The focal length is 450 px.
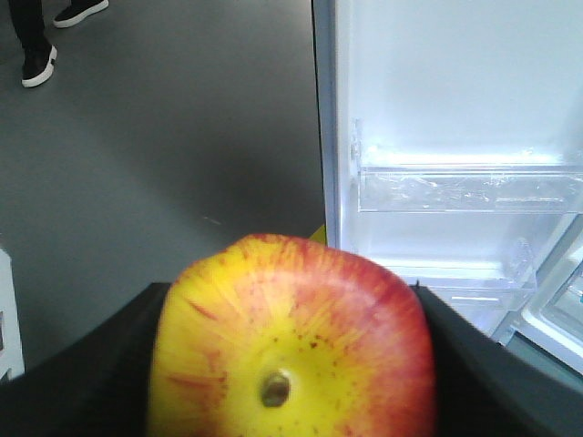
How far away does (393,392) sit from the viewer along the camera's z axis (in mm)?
86

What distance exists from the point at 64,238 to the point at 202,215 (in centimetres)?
43.3

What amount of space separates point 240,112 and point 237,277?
5.419 ft

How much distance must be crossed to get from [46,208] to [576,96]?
1.50 m

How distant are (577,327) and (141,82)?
169.9 cm

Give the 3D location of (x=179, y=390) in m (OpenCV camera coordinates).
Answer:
(-0.021, 0.035, 0.085)

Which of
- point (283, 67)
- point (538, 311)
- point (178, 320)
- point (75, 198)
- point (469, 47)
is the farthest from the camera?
point (283, 67)

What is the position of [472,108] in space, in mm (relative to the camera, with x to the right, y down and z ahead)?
(202, -104, 505)

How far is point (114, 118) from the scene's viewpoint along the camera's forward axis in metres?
1.74

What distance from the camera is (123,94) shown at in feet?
6.01

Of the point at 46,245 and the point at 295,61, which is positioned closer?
the point at 46,245

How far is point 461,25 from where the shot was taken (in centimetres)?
42.8

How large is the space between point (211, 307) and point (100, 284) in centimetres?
133.1

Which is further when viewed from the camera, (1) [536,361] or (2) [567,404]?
(1) [536,361]

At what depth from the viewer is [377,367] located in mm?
87

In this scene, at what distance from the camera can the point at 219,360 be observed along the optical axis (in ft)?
0.28

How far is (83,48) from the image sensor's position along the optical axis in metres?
2.07

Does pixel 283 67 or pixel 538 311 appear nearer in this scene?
pixel 538 311

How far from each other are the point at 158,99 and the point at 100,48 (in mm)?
516

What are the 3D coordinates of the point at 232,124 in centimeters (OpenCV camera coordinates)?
(-21.3, -28.8, 165.9)

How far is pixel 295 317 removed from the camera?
9.0 centimetres

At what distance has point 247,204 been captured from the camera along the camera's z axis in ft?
4.66

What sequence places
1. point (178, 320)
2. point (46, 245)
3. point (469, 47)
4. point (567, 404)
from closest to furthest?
point (567, 404) → point (178, 320) → point (469, 47) → point (46, 245)
